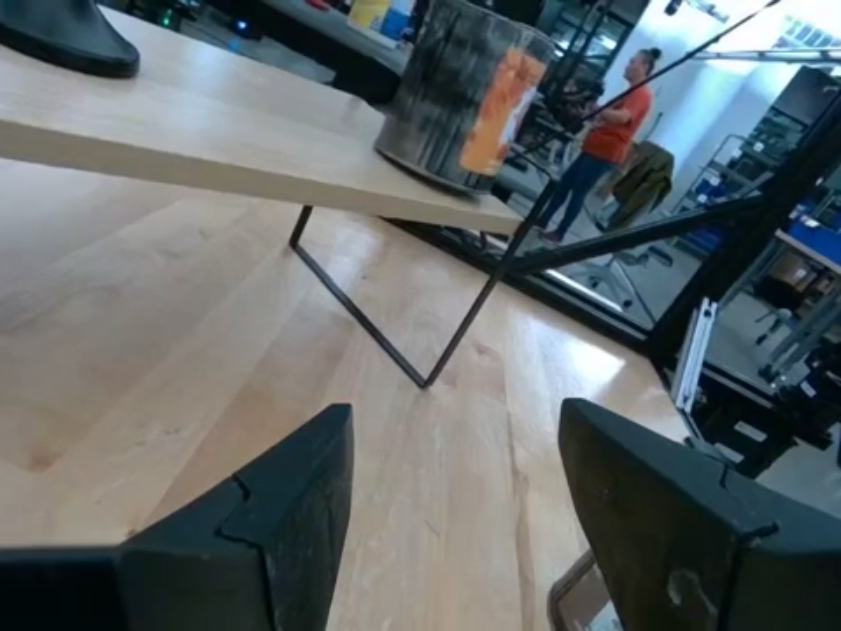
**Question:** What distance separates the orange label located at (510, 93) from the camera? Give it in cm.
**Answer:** 27.6 centimetres

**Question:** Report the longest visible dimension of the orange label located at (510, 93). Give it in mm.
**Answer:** 60 millimetres

